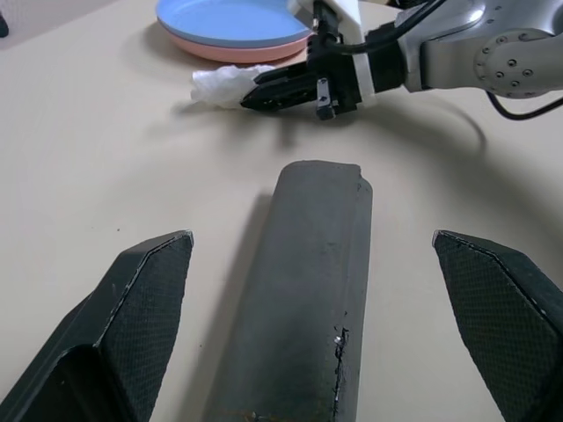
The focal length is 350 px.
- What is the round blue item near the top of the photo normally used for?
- It is normally used for serving or holding food.
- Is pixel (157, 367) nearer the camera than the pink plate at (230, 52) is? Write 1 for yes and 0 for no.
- 1
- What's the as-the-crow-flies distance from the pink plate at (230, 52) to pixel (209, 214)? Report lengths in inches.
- approx. 8.1 in
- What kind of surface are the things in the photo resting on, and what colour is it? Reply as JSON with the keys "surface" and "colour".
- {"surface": "tabletop", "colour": "beige"}
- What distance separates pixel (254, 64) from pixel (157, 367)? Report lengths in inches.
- approx. 14.3 in
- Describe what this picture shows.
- A long dark block lies on a pale table between two black gripper fingers, while another robot arm behind it reaches toward a crumpled white item near stacked blue and pink plates.
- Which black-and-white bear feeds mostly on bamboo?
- The giant panda feeds mostly on bamboo.
